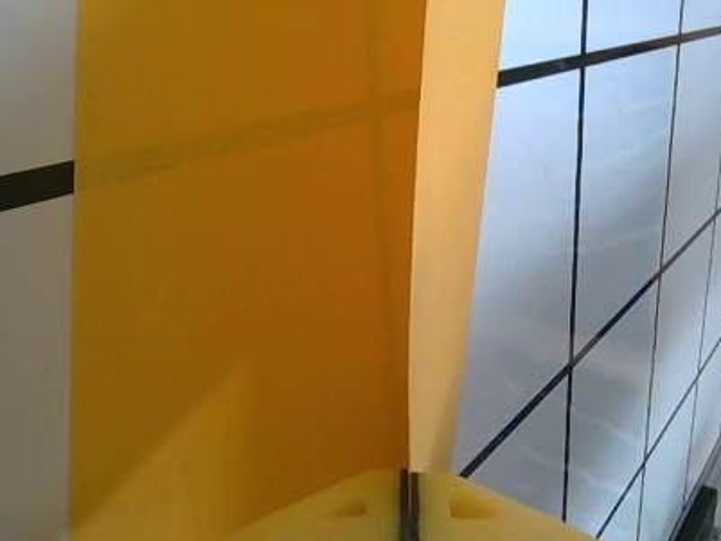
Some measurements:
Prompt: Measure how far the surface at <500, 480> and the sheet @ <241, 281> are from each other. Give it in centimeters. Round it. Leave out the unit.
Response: 13

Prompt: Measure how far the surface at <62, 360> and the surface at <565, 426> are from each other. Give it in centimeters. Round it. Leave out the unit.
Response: 19

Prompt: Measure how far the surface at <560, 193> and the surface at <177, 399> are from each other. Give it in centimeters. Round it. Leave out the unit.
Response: 14

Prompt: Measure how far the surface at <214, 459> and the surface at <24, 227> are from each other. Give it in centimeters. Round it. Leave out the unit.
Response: 5

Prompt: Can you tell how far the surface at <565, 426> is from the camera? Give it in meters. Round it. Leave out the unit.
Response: 0.25

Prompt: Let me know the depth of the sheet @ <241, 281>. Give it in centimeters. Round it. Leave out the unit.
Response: 11

